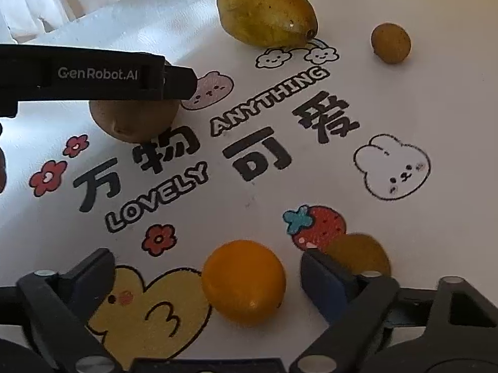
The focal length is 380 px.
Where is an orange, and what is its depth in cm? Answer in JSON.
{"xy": [243, 275], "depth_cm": 14.2}
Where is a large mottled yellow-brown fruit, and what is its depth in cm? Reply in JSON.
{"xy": [262, 12], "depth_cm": 23.2}
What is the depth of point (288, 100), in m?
0.230
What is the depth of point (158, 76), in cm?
14.8
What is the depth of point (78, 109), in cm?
28.7
